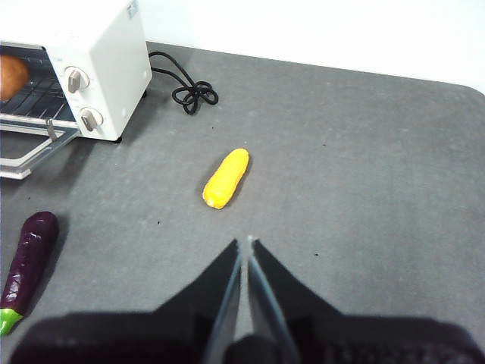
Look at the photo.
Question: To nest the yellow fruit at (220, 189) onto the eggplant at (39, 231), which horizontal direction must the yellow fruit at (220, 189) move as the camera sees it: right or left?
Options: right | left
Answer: left

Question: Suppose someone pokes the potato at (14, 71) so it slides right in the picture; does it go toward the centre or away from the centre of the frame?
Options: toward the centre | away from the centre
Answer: toward the centre

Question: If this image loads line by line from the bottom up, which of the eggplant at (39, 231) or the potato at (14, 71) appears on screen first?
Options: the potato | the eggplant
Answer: the eggplant

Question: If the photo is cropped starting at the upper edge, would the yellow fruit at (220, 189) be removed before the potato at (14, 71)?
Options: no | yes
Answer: no

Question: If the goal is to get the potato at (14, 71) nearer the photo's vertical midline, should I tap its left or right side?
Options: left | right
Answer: left

